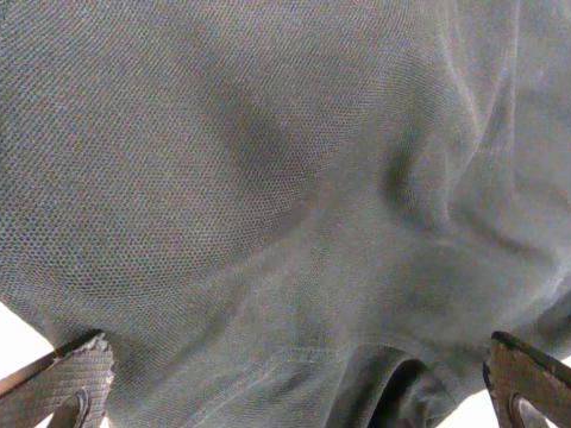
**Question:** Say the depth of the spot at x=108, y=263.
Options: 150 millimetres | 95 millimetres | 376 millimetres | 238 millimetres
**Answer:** 95 millimetres

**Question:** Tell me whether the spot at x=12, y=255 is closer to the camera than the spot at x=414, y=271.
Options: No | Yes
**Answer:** Yes

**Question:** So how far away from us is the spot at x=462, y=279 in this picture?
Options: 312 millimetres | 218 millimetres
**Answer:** 218 millimetres

